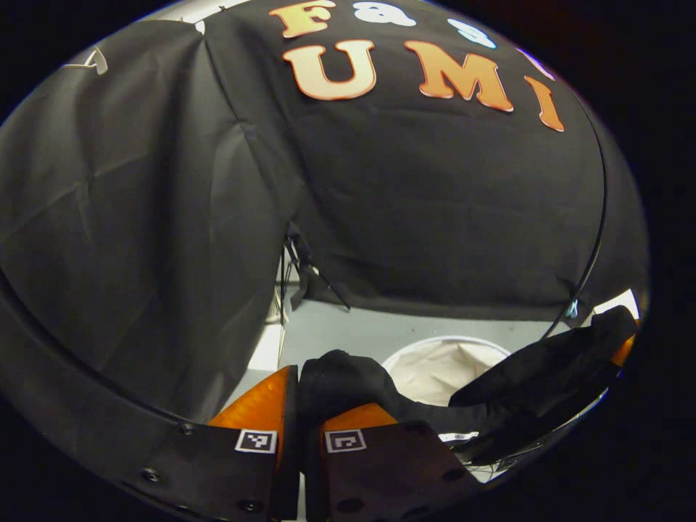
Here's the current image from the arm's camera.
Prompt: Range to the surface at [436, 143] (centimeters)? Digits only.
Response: 61.2

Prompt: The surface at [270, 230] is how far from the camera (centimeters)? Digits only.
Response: 82.0

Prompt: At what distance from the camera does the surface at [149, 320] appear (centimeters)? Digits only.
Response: 42.1

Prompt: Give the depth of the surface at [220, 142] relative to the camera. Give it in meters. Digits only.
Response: 0.615

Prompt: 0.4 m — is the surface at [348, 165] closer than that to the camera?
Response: No.

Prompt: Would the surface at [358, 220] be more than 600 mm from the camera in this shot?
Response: Yes.

